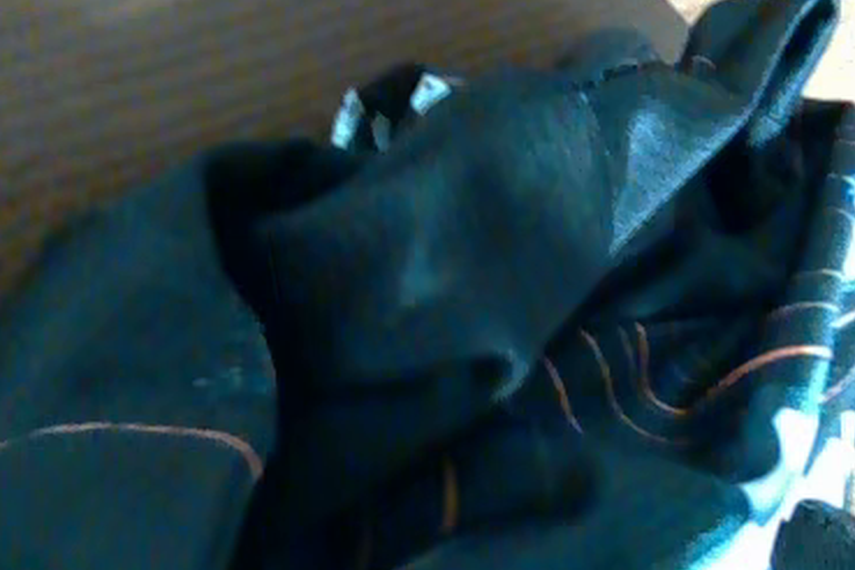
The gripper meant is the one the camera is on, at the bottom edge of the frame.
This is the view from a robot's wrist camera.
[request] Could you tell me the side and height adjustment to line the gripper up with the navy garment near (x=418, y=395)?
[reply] Right: 1 millimeter, up: 17 millimeters
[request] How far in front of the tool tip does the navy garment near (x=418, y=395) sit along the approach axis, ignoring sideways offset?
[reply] 8 millimeters
